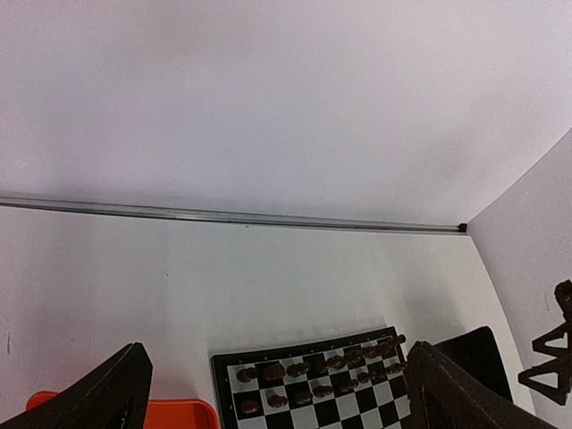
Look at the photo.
Q: Nearer to camera: point 484,71, or point 359,315?
A: point 484,71
Q: Tell me how far into the scene point 231,396 sits, measured from the camera. Give it in cm.
A: 28.8 cm
Q: What depth would a depth sensor at the camera report for point 508,73? Give it in cm.
A: 33.3 cm
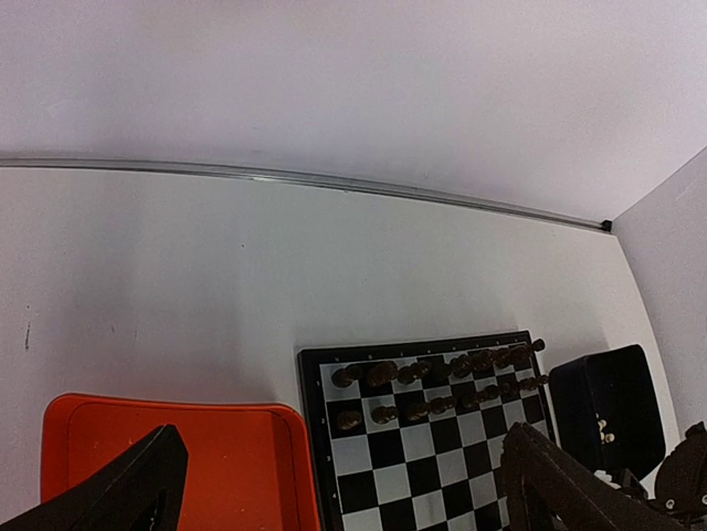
Q: Nearer to camera: point 531,23, or point 99,155?
A: point 531,23
Q: Tell me how far into the scene point 230,365 sits, measured from the camera. Give it in cm.
A: 29.8 cm
Q: What depth would a depth sensor at the camera report for point 252,42? Give it in cm.
A: 28.5 cm
